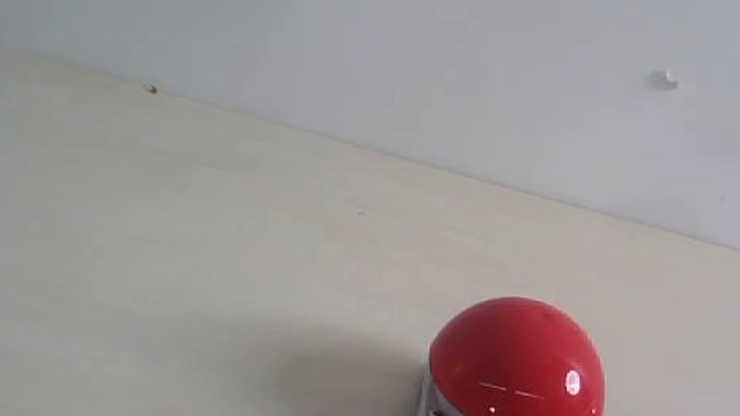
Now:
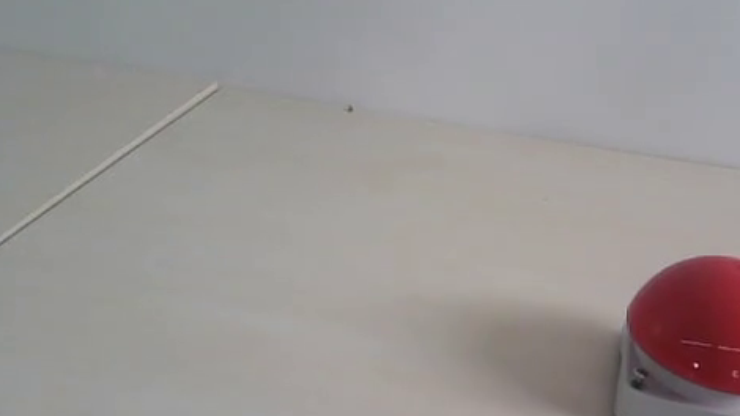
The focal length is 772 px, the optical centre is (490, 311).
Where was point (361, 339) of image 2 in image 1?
[132, 360]
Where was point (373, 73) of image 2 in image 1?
[182, 55]
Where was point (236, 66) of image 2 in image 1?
[18, 27]
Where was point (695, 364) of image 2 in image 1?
[491, 409]
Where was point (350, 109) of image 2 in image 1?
[153, 90]
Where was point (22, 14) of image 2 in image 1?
out of view
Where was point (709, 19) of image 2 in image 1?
[537, 53]
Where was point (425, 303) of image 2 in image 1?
[215, 321]
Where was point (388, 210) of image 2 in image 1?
[183, 211]
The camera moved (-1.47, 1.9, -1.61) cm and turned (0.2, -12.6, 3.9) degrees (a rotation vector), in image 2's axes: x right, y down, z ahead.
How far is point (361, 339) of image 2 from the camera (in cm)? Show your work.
In image 1: (132, 360)
Lens distortion: small
Corrected for the turn = (132, 360) rotated by (-0.2, 12.6, -3.9) degrees = (326, 376)
Shift in y = 376 - 339 = 37 px
Pixels from centre = 376 - 311 = 65 px
Depth = (focal length · move down - pixels from centre · move ahead) / shift = (772 · 1.9 - 65 · (-1.61)) / 37 = (1466.8 - (-104.65)) / 37 = 1571.45 / 37 = 42.5 cm
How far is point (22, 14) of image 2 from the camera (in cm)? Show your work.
In image 1: out of view, so can't triangulate
Depth by eye ≈ 70.9 cm
